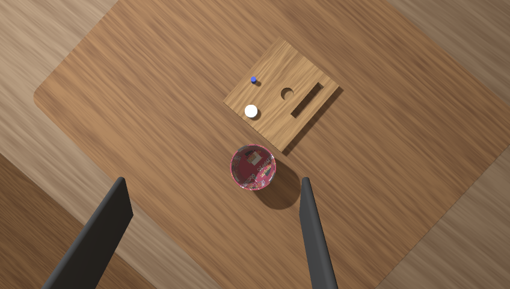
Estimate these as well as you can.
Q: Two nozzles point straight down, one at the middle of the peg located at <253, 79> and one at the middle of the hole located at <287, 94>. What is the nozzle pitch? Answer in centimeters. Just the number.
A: 5
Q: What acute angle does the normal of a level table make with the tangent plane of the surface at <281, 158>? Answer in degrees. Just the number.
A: 90
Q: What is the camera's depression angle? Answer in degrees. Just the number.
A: 86
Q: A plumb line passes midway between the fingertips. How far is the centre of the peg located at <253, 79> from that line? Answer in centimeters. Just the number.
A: 12
